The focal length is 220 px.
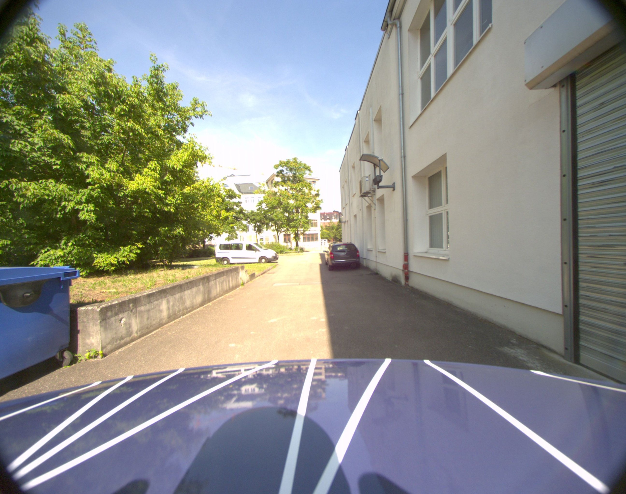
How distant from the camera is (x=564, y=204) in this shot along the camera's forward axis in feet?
8.12

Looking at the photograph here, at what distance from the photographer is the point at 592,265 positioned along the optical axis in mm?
2248

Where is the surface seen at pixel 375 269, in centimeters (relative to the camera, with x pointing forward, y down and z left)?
(1030, 92, -287)

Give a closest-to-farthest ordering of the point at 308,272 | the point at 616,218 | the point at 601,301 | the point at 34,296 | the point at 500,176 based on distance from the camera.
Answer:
the point at 616,218
the point at 601,301
the point at 34,296
the point at 500,176
the point at 308,272

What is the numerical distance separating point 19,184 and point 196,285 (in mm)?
4336

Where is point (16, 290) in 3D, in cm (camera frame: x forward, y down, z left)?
(232, 43, 315)

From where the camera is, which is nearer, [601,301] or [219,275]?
[601,301]

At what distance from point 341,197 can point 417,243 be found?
16812mm

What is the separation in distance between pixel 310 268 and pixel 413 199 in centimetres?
910

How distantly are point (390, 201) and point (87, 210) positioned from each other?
8486 mm

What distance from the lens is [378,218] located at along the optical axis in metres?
9.69

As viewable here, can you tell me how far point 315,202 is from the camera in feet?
117

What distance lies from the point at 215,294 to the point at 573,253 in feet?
23.2

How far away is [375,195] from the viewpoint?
31.9 feet

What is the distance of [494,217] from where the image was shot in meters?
3.45

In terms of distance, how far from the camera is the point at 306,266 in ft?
49.8

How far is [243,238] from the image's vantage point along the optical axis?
65158 mm

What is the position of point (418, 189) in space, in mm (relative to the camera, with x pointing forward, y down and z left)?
(6338, -1737, -3009)

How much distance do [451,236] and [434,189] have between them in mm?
2417

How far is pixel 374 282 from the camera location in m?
8.80

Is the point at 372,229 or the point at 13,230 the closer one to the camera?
the point at 13,230

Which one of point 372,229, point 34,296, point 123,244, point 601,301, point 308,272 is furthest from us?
point 308,272
